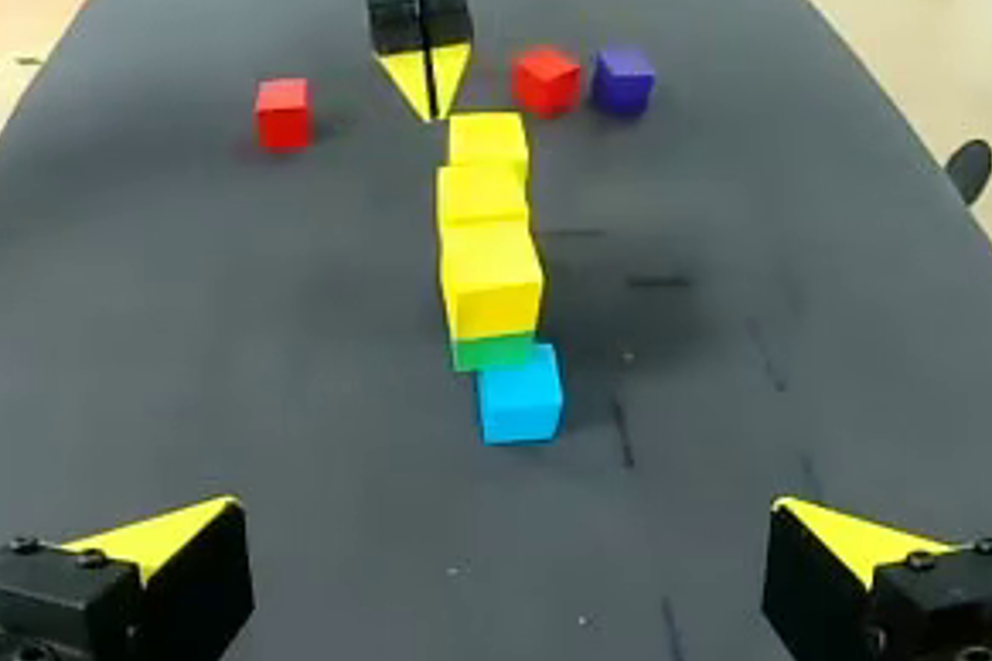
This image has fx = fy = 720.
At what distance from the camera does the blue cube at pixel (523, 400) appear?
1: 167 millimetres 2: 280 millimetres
2

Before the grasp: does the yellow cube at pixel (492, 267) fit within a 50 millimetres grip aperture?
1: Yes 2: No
1

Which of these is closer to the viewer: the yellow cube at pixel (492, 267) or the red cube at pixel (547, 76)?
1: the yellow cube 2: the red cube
1

